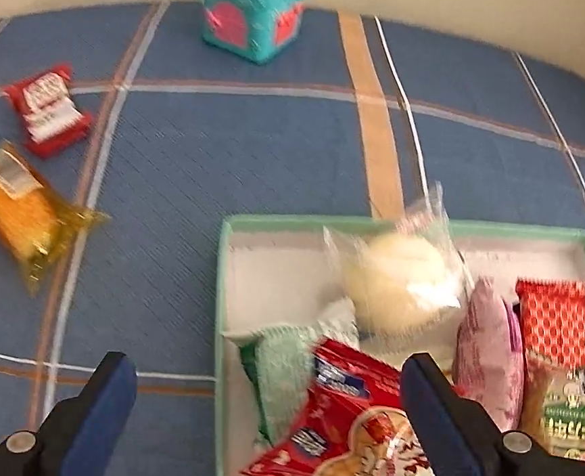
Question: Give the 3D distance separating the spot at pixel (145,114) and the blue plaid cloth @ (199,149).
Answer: 5.9 centimeters

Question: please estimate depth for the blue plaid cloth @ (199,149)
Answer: 28.8 centimeters

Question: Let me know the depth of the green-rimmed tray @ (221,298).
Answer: 20.9 centimeters

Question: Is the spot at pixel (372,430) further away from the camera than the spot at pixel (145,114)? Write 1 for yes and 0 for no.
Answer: 0

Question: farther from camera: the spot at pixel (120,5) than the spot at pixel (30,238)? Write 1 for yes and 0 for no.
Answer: 1

